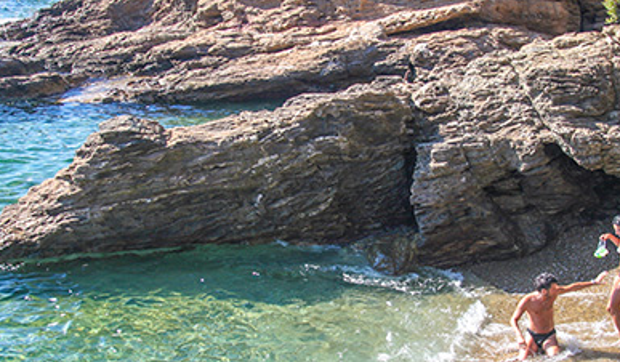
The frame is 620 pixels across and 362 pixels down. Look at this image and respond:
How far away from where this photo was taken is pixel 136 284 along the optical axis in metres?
11.6

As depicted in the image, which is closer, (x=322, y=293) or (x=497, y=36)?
(x=322, y=293)

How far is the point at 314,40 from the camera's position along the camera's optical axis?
70.2ft

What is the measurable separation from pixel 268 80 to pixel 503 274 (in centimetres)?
1121

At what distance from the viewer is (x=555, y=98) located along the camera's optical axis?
11.0m

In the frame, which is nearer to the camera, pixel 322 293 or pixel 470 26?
pixel 322 293

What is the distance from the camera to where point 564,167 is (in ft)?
37.7

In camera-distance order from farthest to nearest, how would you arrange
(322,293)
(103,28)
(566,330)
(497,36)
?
(103,28)
(497,36)
(322,293)
(566,330)

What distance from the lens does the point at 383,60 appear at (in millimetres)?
19695

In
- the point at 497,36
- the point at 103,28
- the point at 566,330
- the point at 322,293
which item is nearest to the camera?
the point at 566,330

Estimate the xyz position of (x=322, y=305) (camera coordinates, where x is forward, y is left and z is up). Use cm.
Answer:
(1085, -20, -188)

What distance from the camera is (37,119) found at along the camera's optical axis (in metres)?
20.2

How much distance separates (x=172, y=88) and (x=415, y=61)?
290 inches

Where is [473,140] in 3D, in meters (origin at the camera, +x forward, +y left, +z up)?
(11.52, -2.64, 0.66)

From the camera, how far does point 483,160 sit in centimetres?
1142

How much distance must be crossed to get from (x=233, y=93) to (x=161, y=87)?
228 cm

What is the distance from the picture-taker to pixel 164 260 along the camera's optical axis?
1231 centimetres

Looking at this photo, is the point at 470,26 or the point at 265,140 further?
the point at 470,26

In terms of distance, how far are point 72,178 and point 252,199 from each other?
3003 millimetres

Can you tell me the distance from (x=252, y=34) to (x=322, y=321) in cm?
1399

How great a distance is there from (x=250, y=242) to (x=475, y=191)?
156 inches

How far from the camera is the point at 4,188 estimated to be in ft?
50.4

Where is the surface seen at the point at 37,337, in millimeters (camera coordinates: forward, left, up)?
(10229, 3806, -2187)
